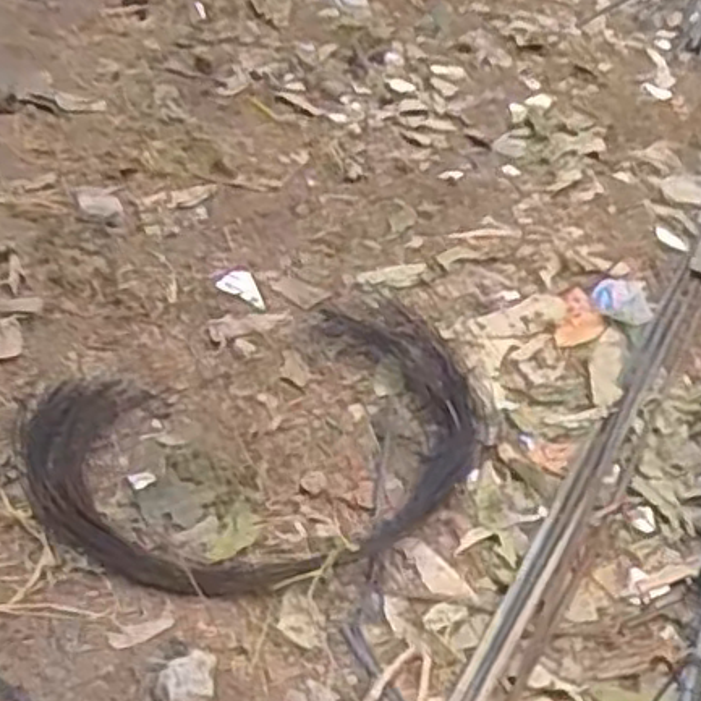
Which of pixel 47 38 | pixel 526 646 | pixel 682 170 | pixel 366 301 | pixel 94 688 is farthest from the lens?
pixel 47 38

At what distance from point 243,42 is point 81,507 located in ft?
5.570

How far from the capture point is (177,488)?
43.65 inches

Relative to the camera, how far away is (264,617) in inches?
38.47

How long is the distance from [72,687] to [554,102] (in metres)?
1.797

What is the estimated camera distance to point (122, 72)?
216.9 cm

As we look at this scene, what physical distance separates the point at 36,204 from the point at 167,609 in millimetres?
906

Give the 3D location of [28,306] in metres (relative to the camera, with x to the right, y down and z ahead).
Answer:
(-0.449, -0.061, 1.369)

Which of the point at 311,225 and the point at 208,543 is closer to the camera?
the point at 208,543

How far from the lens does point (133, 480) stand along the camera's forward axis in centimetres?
110.3

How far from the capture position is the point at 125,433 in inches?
45.98

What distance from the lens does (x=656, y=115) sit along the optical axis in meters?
2.282

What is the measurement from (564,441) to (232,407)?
43.6cm

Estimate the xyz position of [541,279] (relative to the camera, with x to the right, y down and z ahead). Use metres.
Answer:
(0.309, -0.115, 1.628)

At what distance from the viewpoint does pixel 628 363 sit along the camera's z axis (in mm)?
1445

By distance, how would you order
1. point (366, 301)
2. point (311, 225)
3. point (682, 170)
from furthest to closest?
point (682, 170) → point (311, 225) → point (366, 301)

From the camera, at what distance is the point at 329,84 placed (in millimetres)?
2285

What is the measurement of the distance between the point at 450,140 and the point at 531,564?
120.3cm

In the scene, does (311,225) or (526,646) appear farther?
(311,225)

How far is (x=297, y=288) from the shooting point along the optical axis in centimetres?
151.8

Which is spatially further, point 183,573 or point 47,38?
point 47,38

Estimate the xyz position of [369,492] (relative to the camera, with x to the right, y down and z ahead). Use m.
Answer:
(0.023, 0.167, 1.155)

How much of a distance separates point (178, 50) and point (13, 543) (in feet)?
5.324
